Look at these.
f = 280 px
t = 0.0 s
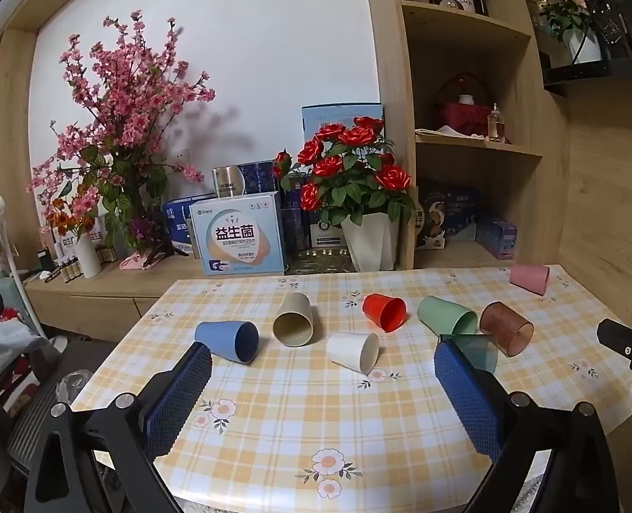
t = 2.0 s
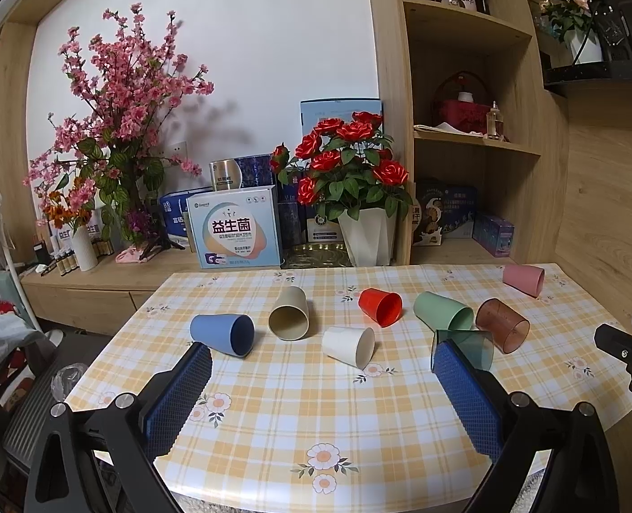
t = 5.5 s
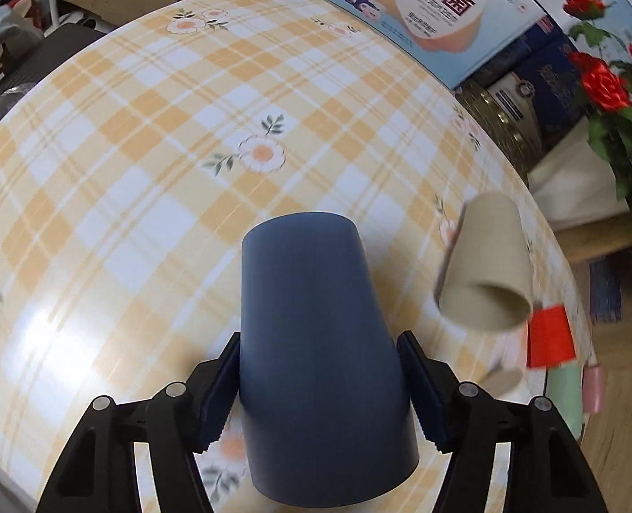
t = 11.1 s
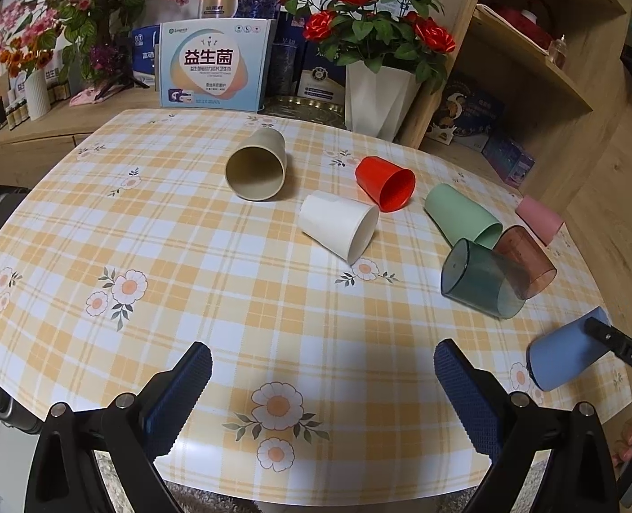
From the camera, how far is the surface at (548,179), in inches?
That's 21.3 in.
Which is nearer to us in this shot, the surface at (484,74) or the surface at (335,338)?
The surface at (335,338).
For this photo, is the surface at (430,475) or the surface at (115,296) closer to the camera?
The closer one is the surface at (430,475).
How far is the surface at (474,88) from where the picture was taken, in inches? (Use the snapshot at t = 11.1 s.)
The depth is 24.7 in.
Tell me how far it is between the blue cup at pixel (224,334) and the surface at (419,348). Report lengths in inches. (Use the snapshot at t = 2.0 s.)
approx 12.9 in
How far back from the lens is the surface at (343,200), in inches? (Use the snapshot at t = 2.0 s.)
Approximately 25.7 in.
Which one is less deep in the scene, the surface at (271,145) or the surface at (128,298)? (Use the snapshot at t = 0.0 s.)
It looks like the surface at (128,298) is nearer.
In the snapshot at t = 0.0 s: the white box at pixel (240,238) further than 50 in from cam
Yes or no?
No.
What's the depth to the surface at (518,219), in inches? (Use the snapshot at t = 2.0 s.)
Around 28.3 in.
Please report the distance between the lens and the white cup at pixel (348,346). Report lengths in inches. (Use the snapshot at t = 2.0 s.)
15.3 in from the camera.
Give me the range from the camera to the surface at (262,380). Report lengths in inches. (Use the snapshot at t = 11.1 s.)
7.7 in or so.
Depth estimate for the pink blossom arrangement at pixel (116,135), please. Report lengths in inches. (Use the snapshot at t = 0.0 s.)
Roughly 29.8 in from the viewpoint.
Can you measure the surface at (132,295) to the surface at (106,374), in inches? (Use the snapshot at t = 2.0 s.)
I get 19.5 in.
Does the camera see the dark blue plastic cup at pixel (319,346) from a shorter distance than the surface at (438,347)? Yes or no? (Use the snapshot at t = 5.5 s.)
Yes.
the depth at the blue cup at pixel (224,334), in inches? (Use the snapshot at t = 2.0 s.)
I'd estimate 16.3 in.
